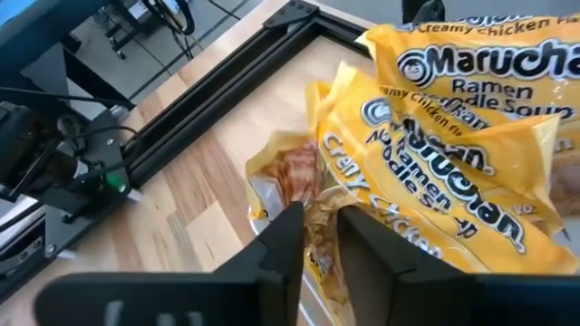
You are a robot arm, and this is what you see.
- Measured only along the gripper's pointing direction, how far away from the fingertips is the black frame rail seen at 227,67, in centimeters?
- 33.1 cm more.
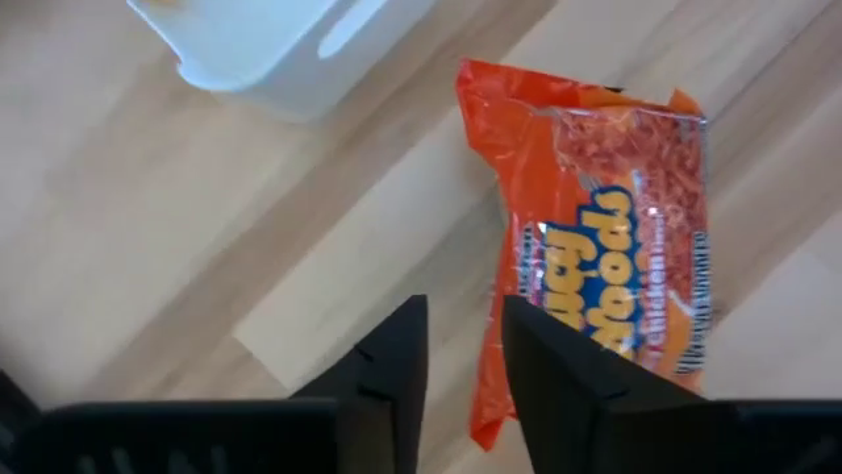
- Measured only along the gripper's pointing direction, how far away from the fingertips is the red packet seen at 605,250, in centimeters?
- 6.1 cm more.
